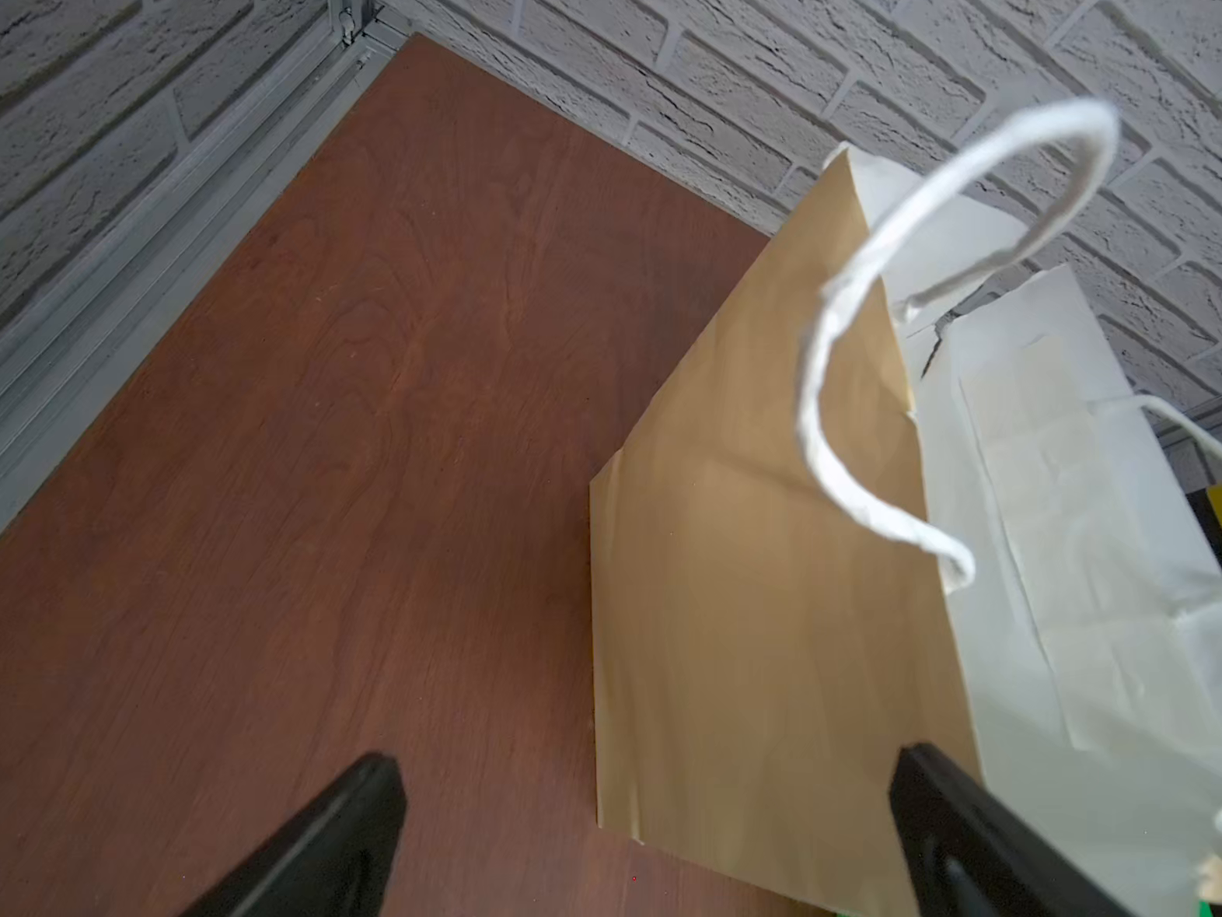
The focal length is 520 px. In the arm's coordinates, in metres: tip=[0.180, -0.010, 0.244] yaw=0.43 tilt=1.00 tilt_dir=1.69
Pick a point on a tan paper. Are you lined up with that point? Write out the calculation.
Tan paper: at (775, 640)
Where the gripper would land if lowered vertically: (465, 748)
Error right in the image ≈ 0.070 m
Error up in the image ≈ 0.032 m
Image right, in the arm's axes = (cos(yaw), sin(yaw)) = (cos(0.43), sin(0.43)) = (0.909, 0.417)
Image up, in the arm's axes = (-sin(yaw), cos(yaw)) = (-0.417, 0.909)
Move = error right × image right + error up × image up = 0.070 × (0.909, 0.417) + 0.032 × (-0.417, 0.909) = (0.050, 0.058) m
Goal = tip + move = (0.180, -0.010) + (0.050, 0.058) = (0.230, 0.048) m
Length of the move = √(0.050² + 0.058²) = 0.077 m
Lined up (within 0.02 m)? 0.077 ≥ 0.02, so no
